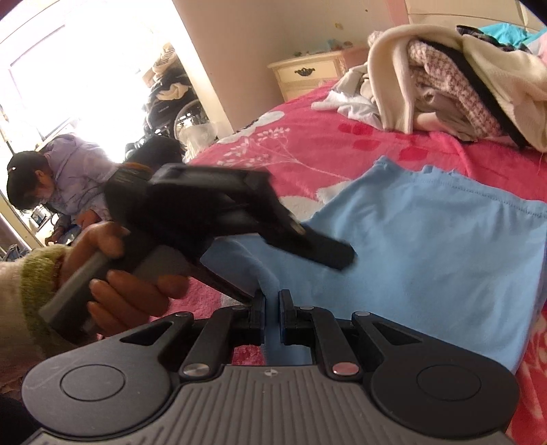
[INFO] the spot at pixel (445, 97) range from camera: 29cm
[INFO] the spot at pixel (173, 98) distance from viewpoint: 159cm
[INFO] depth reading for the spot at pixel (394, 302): 17cm
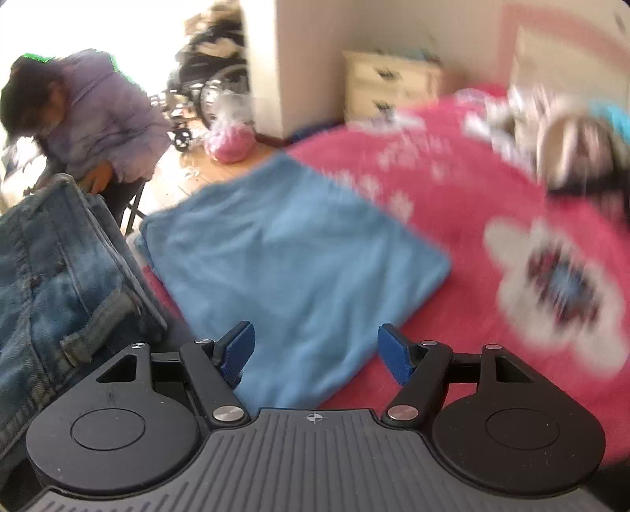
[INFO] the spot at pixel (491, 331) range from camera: 25cm
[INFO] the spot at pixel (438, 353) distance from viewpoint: 9cm
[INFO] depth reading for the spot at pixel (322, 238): 31cm
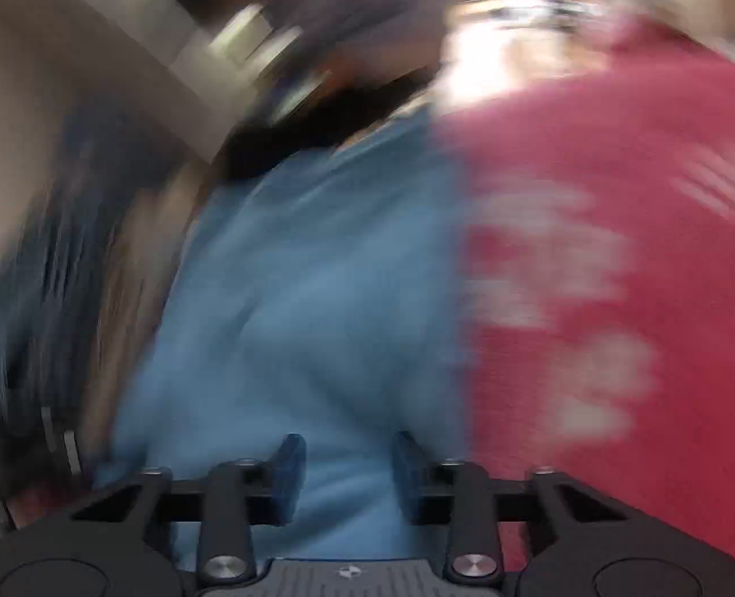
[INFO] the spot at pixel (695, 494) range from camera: 9cm
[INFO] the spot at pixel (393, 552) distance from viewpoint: 12cm
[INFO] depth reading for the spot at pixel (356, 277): 20cm
